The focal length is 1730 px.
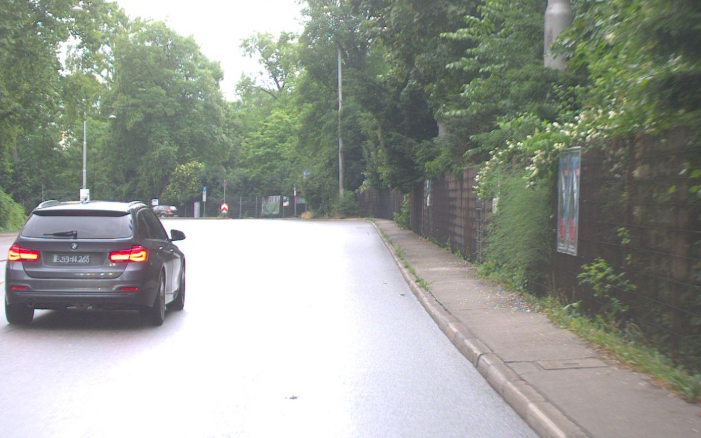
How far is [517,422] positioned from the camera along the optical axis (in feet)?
39.2

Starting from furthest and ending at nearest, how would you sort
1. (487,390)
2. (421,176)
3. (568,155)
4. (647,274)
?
1. (421,176)
2. (568,155)
3. (647,274)
4. (487,390)

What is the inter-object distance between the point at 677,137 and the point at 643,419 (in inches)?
155

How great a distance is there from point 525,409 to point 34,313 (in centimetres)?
856

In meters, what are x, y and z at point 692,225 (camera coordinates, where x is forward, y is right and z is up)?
(13.37, 2.64, -0.05)

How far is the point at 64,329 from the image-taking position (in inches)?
736

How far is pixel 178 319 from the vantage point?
21071mm

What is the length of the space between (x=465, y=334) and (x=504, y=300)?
12.9 ft

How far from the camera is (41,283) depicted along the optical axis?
61.2 feet

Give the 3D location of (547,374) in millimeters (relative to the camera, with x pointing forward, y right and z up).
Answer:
(13564, 1545, -1210)

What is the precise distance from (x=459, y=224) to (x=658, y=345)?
1214 inches

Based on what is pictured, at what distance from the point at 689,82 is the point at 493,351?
15.4 feet

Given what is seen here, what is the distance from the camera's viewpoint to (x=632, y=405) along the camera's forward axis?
1149cm

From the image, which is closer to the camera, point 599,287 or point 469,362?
point 469,362

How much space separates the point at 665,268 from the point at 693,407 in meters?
3.38

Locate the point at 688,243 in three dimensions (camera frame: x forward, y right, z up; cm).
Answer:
(1344, 263, -19)

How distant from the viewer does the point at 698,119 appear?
11.9 m

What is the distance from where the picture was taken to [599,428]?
34.5 feet

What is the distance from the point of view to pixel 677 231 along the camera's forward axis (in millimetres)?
13995

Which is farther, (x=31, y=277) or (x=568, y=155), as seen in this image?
(x=568, y=155)

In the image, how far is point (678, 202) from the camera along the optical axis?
45.6 ft

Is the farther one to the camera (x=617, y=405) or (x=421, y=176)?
(x=421, y=176)

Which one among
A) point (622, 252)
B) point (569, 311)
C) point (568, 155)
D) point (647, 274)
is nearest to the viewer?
point (647, 274)
